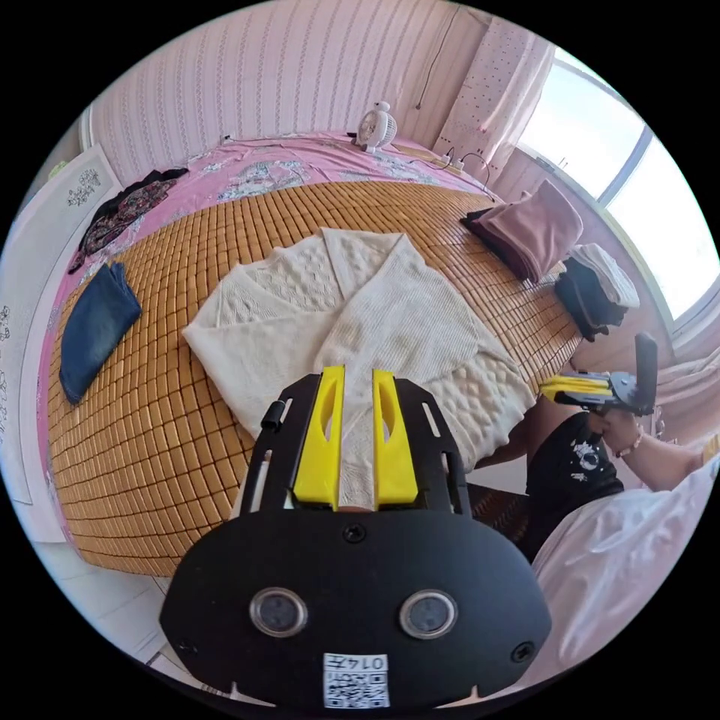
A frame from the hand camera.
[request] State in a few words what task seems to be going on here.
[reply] folding clothes
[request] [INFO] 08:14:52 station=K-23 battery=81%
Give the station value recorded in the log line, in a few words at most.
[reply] K-23
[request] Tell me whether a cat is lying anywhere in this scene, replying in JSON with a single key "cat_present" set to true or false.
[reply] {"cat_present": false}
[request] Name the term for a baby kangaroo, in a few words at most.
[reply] a joey
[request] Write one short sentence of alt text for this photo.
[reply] A fisheye view over a gripper with yellow fingers shows a pale knitted garment spread on a brown tiled mat.
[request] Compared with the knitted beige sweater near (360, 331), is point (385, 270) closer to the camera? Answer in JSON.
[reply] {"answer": false}
